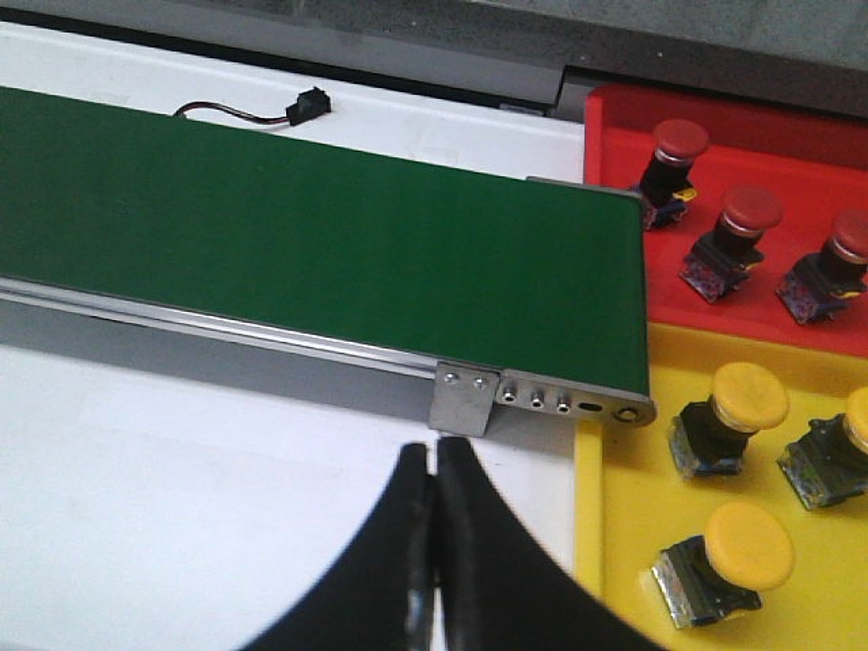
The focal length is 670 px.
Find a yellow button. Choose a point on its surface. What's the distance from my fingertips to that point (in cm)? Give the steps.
Where the fingertips would meet: at (446, 493), depth ≈ 11.7 cm
Yellow button: at (749, 548), depth ≈ 28.7 cm
Ahead = object depth − fingertip depth = 28.7 − 11.7 = 17.0 cm
Right of the fingertips ≈ 13.3 cm
Down from the fingertips ≈ 7.0 cm
Distance = √(ahead² + right² + down²) = √(17.0² + 13.3² + 7.0²) = 22.7 cm
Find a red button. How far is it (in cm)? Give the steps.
Position in the image: (682, 139)
Opposite edges: (655, 139), (708, 139)
Size in the image = 708 − 655 = 53 px
Physical size ≈ 3.5 cm
Depth = focal length × physical size / size in the image = 670 × 3.5 / 53 = 44.2 cm
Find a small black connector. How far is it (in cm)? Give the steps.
Position in the image: (315, 102)
Opposite edges: (286, 114), (328, 97)
Size in the image = √((328 − 286)² + (114 − 97)²) = 45 px
Physical size ≈ 3.9 cm
Depth = focal length × physical size / size in the image = 670 × 3.9 / 45 = 58.1 cm
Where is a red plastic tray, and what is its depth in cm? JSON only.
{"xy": [809, 159], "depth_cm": 57.8}
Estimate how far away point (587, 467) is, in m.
0.359
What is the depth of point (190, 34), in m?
0.601
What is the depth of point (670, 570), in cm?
33.2
